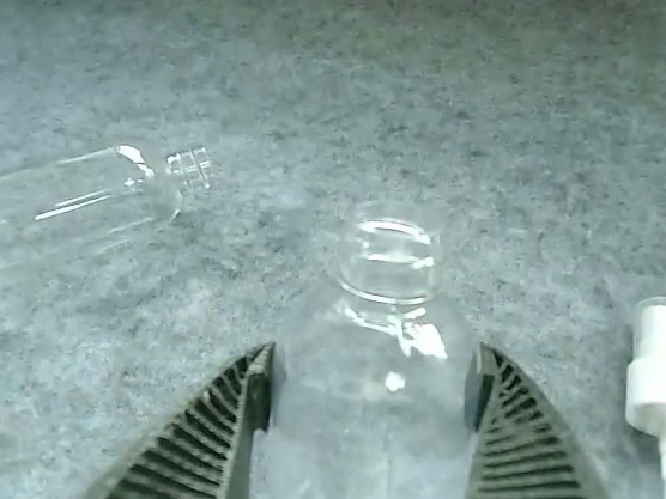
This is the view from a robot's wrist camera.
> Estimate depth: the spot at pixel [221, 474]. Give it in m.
0.083 metres
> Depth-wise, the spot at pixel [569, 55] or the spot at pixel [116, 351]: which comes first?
The spot at pixel [116, 351]
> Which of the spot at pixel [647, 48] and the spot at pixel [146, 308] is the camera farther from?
The spot at pixel [647, 48]
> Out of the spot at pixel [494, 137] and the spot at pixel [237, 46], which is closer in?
The spot at pixel [494, 137]
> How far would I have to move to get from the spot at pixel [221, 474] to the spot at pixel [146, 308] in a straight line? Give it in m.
0.140 metres
